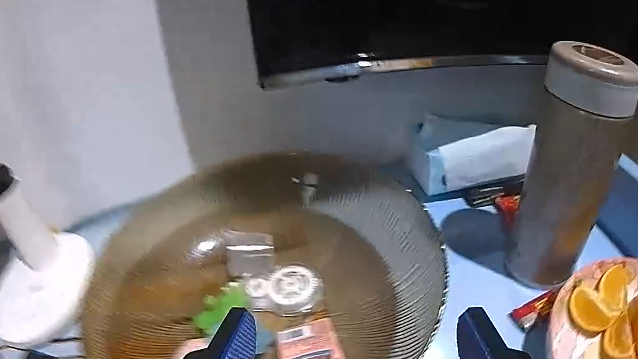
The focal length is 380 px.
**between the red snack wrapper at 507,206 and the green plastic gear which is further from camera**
I think the red snack wrapper.

